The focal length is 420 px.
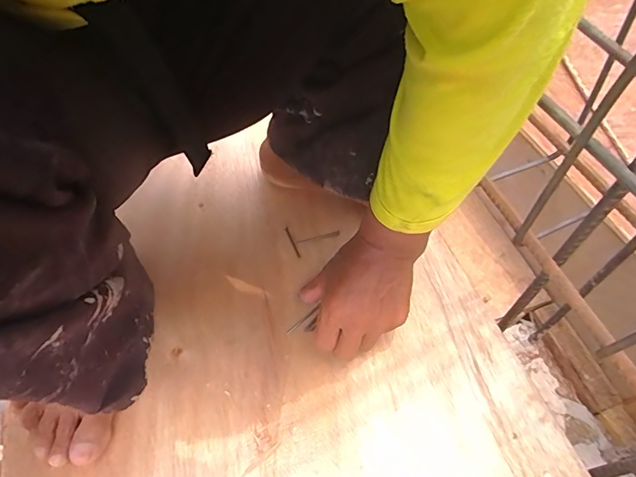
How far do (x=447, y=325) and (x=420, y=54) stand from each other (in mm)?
315

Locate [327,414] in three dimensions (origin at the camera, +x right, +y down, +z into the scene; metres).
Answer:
(0.009, 0.164, 0.390)

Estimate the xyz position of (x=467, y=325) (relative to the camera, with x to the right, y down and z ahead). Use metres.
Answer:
(0.157, 0.091, 0.440)

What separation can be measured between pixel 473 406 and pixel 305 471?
167mm

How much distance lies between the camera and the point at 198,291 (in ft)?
1.524

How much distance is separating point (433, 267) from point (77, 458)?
39.1 centimetres

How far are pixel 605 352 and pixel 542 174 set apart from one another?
345 mm

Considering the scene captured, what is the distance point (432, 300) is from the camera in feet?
1.500

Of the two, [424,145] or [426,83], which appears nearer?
[426,83]

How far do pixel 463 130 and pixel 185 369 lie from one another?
342 mm

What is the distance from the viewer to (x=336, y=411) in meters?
0.392

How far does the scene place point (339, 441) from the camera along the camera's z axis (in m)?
0.378

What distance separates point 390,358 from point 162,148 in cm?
28.9

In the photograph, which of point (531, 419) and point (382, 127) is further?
point (531, 419)

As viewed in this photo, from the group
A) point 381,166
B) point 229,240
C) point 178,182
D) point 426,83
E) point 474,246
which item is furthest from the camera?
point 474,246

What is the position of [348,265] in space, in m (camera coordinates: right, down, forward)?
(0.027, 0.024, 0.369)

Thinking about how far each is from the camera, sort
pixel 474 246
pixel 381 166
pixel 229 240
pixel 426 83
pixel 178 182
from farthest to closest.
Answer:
pixel 474 246
pixel 178 182
pixel 229 240
pixel 381 166
pixel 426 83

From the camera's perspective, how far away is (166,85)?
10.69 inches

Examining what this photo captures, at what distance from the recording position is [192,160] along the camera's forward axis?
306 millimetres

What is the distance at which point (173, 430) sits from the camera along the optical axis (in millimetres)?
384

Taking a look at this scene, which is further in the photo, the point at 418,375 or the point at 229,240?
the point at 229,240

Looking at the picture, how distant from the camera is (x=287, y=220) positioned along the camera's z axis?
51.5 cm

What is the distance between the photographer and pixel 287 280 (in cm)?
46.9
